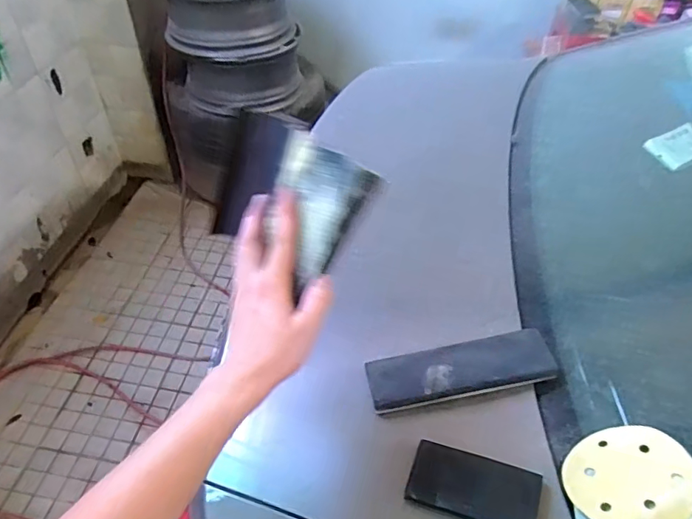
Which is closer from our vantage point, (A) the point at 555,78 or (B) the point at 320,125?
(B) the point at 320,125

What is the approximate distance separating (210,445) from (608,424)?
46.7 cm

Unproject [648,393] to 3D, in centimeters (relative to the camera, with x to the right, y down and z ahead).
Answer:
(36.2, 16.3, 60.0)

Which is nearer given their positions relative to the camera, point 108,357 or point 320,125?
point 320,125

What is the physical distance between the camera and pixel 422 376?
0.646 metres

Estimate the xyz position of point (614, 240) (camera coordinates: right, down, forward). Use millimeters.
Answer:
(418, -26, 808)

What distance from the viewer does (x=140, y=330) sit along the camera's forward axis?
247.7 cm

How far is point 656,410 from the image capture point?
22.92 inches

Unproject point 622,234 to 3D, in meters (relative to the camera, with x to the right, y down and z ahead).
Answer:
(0.433, -0.035, 0.811)

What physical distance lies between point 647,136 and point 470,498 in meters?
0.981

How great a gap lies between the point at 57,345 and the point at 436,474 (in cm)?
238.4

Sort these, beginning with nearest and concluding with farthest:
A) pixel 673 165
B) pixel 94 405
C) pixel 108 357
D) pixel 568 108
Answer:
pixel 673 165, pixel 568 108, pixel 94 405, pixel 108 357

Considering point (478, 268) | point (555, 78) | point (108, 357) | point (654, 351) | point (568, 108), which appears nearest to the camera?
point (654, 351)

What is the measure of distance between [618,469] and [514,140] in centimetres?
76.9

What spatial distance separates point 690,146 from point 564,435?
85.6 centimetres

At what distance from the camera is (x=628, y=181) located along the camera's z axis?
91.1cm

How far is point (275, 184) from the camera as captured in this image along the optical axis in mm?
488

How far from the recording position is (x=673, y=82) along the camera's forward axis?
133.8 centimetres

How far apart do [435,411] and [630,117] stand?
94.8 centimetres

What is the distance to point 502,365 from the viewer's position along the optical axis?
659mm

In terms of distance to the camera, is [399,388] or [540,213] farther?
[540,213]

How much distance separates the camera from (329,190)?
46.9 cm

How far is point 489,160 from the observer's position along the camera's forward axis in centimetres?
107.9
